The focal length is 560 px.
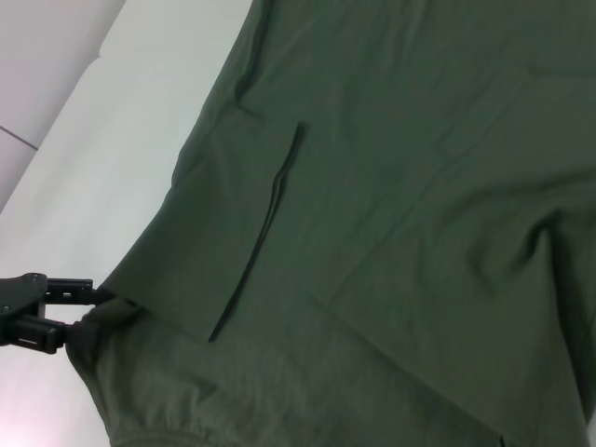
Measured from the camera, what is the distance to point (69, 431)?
18.36 inches

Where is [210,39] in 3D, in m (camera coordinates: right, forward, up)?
(-0.102, 0.627, 0.205)

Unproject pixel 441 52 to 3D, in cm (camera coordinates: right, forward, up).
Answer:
(9.5, 38.9, 11.8)

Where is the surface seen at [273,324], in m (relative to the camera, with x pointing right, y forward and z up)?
(-0.020, 0.370, -0.065)

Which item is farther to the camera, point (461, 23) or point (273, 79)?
point (273, 79)

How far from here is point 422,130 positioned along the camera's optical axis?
36.6 centimetres

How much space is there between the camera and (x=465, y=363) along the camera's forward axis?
10.80 inches

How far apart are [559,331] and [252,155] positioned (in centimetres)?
28.2

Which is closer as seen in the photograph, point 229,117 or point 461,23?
point 461,23

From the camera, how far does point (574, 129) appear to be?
29.9 centimetres

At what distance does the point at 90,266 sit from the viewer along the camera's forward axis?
22.36 inches

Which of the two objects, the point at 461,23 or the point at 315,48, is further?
the point at 315,48

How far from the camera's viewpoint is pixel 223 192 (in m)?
0.47

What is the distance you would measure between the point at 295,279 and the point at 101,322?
0.634ft

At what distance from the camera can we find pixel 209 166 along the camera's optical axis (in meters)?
0.49

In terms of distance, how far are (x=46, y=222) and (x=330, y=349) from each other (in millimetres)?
484

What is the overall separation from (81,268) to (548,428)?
1.552 ft

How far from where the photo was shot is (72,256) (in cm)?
60.1

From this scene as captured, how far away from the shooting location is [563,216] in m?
0.28

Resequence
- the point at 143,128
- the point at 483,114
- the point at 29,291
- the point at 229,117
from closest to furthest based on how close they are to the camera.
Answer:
the point at 483,114 < the point at 29,291 < the point at 229,117 < the point at 143,128

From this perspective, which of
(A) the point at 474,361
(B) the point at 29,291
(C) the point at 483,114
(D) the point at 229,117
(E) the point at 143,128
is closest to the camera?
(A) the point at 474,361

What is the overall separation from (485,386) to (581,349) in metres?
0.04

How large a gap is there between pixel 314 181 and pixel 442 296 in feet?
0.48
